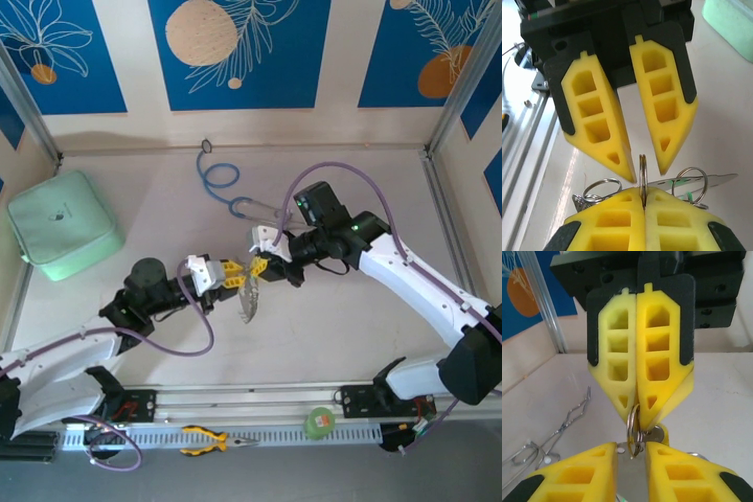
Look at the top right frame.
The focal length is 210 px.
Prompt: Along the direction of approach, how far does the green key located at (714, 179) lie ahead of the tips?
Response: 18.1 centimetres.

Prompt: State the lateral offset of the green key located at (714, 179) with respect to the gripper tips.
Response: 11.0 centimetres right.

